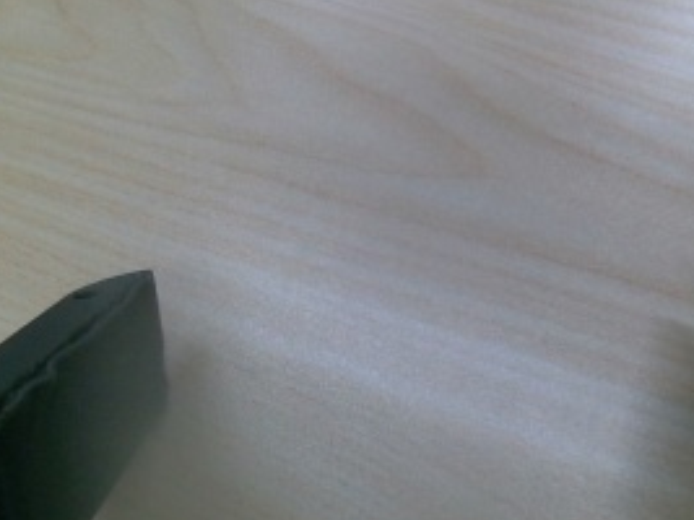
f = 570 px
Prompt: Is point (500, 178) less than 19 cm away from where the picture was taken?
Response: Yep

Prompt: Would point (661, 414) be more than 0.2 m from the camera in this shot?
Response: Nope

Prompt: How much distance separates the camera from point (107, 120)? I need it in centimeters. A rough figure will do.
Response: 14

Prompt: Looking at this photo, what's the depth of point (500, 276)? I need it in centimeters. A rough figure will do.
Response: 11

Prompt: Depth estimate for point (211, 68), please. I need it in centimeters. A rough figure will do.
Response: 14

